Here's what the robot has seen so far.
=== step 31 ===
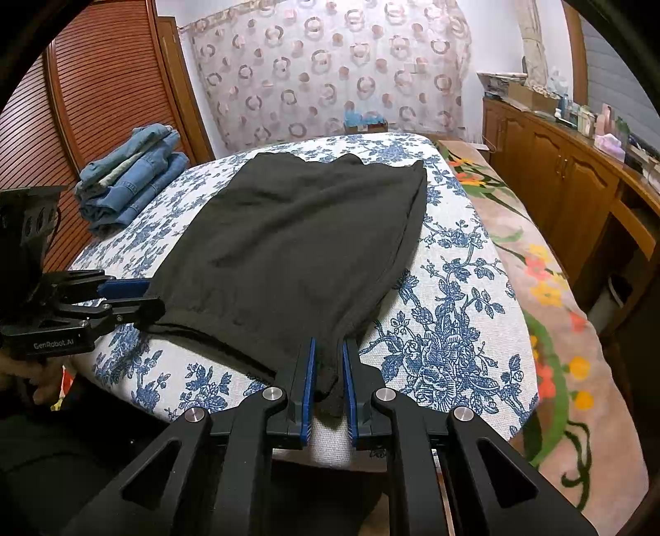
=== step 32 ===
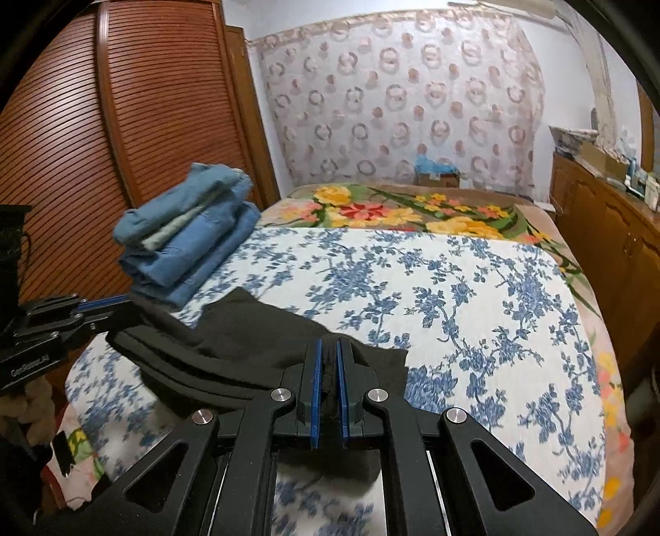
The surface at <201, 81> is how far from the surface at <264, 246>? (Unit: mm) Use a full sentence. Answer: Measured point to point, the surface at <264, 246> and the surface at <201, 81> are 1074mm apart.
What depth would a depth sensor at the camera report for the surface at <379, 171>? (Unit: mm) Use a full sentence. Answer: The surface at <379, 171> sits 1971mm from the camera.
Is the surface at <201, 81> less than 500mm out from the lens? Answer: No.
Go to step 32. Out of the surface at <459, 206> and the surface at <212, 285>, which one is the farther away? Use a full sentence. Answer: For the surface at <459, 206> versus the surface at <212, 285>, the deeper object is the surface at <459, 206>.
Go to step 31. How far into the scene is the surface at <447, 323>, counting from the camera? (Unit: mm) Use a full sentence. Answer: The estimated depth of the surface at <447, 323> from the camera is 134mm.
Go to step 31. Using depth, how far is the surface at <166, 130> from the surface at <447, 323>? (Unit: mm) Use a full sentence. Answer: The surface at <166, 130> and the surface at <447, 323> are 600mm apart.
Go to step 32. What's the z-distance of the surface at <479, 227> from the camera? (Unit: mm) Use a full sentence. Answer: The estimated depth of the surface at <479, 227> from the camera is 919mm.
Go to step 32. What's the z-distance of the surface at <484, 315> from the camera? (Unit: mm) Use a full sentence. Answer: The distance between the lens and the surface at <484, 315> is 248mm.
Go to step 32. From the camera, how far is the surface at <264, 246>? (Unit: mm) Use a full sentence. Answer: From the lens, the surface at <264, 246> is about 429mm away.
